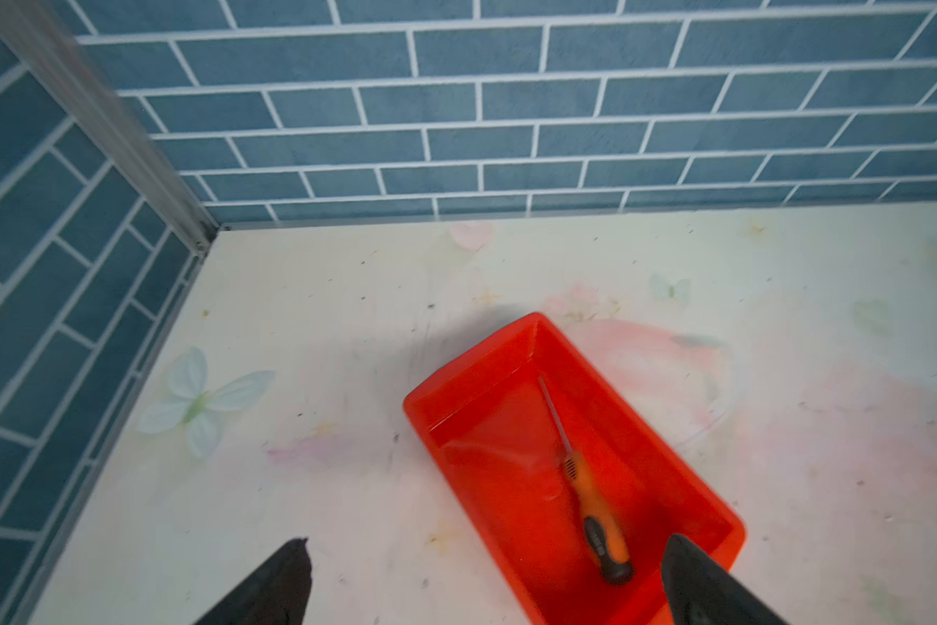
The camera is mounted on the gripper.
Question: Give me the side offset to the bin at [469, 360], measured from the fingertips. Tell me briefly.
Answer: Probably 9 mm left.

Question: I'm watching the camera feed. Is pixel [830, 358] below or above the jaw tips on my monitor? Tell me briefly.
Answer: In the image, pixel [830, 358] is above the jaw tips.

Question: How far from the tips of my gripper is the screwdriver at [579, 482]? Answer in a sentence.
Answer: I'd put it at 197 mm.

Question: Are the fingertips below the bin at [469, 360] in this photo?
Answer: Yes.

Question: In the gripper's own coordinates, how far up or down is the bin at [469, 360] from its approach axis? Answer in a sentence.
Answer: It's 50 mm down in the gripper's frame.

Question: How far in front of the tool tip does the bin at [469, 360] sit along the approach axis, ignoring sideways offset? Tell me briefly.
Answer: Something like 179 mm.

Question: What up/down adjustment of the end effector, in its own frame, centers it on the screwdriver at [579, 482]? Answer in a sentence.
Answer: Move the gripper 123 mm down.

